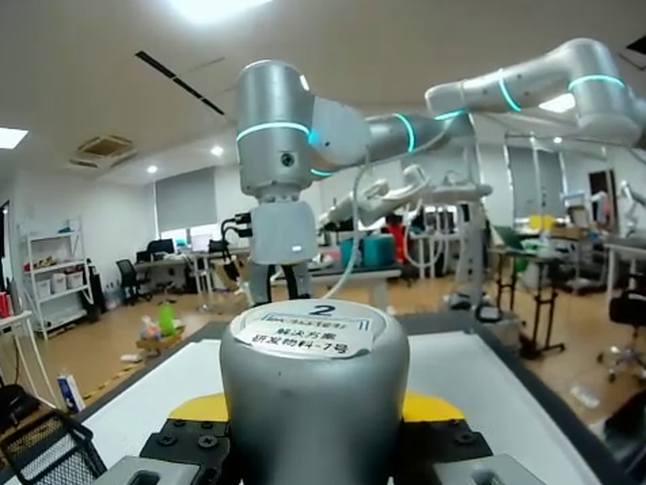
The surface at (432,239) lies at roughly 14.0 feet from the camera.
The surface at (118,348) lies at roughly 7.7 feet from the camera.
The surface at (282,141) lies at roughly 1.1 feet from the camera.
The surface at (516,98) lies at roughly 1.4 feet from the camera.
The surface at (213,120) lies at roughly 11.3 feet from the camera.
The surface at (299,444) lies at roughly 0.2 feet from the camera.
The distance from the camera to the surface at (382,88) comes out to 10.2 feet.
